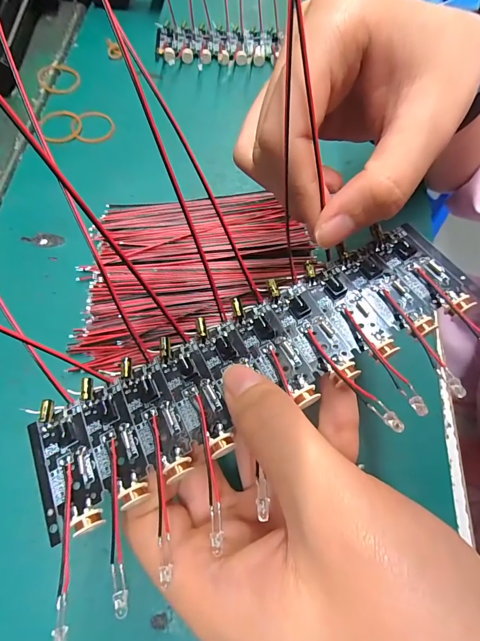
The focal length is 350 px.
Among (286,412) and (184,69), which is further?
(184,69)

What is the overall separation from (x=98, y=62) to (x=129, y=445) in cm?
33.4

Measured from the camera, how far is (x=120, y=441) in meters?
0.120

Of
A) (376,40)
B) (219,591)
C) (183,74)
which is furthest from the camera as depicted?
(183,74)

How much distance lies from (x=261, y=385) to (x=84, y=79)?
31.8cm

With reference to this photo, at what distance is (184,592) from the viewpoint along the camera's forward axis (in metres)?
0.092

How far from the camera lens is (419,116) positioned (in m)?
0.118

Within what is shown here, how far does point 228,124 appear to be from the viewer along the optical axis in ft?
0.936

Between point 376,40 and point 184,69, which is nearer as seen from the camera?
point 376,40

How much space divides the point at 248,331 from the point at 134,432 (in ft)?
0.176

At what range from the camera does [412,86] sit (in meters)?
0.118

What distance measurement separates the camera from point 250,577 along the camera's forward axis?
8.7 cm

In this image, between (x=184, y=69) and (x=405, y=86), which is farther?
(x=184, y=69)

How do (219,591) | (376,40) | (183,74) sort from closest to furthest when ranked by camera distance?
(219,591), (376,40), (183,74)

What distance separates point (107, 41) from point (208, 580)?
0.395 meters

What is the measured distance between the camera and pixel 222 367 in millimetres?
128

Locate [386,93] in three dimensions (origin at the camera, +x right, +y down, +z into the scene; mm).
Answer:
(50, -77, 120)

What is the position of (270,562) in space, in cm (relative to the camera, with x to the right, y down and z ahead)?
(0.7, 6.0, 8.8)

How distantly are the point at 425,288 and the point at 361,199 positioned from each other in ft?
0.135

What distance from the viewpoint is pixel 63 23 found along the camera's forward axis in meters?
0.318

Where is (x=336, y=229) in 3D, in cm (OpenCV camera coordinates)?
(3.4, -3.2, 12.6)

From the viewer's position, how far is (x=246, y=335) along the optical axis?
0.132 meters

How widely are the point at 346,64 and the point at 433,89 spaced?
0.031 metres
